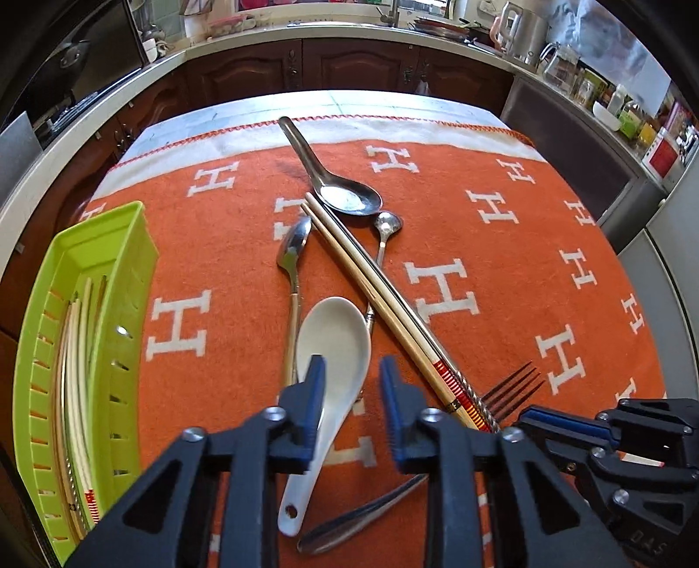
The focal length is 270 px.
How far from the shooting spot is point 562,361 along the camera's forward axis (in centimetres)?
14.7

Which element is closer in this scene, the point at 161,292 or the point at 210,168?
the point at 161,292

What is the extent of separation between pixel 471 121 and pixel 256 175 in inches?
14.11

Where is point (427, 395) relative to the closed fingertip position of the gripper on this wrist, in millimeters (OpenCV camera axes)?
(43, 19, 5)

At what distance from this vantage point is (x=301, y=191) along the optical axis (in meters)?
0.207

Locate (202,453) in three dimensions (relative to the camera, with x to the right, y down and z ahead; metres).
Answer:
(-0.042, 0.045, 0.060)

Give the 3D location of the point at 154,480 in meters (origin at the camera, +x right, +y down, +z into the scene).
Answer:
(-0.052, 0.049, 0.045)

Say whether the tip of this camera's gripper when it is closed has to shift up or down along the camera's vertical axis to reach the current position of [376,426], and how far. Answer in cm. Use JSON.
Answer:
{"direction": "down", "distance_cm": 3.2}

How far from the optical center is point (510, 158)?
0.279 metres

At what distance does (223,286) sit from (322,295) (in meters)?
0.065

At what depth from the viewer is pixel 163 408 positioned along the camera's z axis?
4.69 inches

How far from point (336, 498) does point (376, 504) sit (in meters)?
0.021

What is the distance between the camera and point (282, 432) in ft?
0.243

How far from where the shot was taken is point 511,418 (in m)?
0.128

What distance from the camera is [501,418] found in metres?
0.128

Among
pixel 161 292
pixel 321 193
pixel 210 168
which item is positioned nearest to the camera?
pixel 161 292

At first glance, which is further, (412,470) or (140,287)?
(140,287)

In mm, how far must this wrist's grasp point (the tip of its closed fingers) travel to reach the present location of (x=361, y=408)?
24

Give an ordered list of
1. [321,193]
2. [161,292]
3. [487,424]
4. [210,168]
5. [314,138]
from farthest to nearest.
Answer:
[314,138] → [210,168] → [321,193] → [161,292] → [487,424]

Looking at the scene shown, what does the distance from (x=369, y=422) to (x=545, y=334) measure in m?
0.142

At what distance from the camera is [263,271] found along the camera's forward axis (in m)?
0.167

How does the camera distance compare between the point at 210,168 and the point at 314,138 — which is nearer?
the point at 210,168

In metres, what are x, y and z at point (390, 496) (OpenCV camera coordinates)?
(0.021, 0.099, 0.106)

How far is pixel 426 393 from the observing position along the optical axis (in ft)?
0.447

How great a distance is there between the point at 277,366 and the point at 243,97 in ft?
2.811

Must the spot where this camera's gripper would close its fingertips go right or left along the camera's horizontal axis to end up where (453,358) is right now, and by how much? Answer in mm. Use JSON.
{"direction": "right", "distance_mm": 62}

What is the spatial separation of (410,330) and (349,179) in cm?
13.5
